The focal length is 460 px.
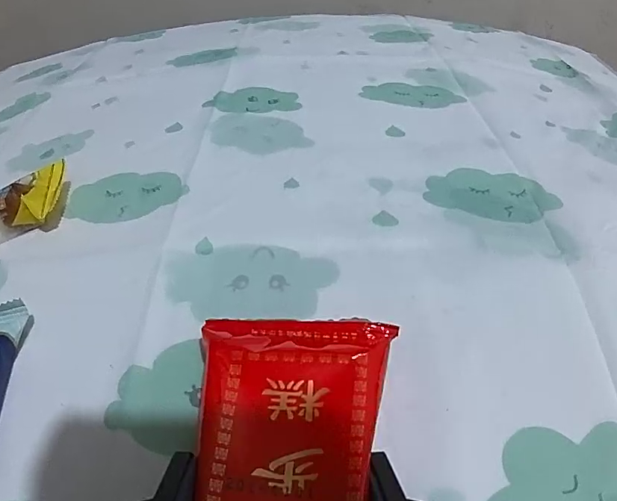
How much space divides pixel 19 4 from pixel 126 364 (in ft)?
4.302

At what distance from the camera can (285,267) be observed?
18.1 cm

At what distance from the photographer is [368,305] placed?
6.52 inches

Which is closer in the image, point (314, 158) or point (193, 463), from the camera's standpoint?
point (193, 463)

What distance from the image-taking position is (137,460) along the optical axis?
122 mm

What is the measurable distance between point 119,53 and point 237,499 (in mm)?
472

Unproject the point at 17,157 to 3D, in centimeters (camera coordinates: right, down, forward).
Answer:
(-20.3, -7.6, 27.7)

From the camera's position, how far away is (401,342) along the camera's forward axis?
0.502 feet

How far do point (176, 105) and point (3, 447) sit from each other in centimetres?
24.8

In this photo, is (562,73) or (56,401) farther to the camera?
(562,73)

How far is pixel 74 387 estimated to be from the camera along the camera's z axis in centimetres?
14.2

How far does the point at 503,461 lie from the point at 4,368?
0.579 feet

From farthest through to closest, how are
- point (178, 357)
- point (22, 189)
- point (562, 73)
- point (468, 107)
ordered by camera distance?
point (562, 73)
point (468, 107)
point (22, 189)
point (178, 357)

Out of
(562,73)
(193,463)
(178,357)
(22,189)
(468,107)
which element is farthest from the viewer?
(562,73)

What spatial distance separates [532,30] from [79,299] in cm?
127.8

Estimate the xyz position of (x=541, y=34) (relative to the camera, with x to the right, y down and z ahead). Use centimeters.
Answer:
(62.6, -61.5, 103.7)

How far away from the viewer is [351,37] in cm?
41.0

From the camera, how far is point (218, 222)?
204 millimetres

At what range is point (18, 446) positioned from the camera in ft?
0.406

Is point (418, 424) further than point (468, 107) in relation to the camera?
No

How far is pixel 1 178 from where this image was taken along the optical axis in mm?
259

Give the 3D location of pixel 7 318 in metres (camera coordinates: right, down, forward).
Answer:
(-0.118, 0.022, 0.151)

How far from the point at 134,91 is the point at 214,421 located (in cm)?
30.7
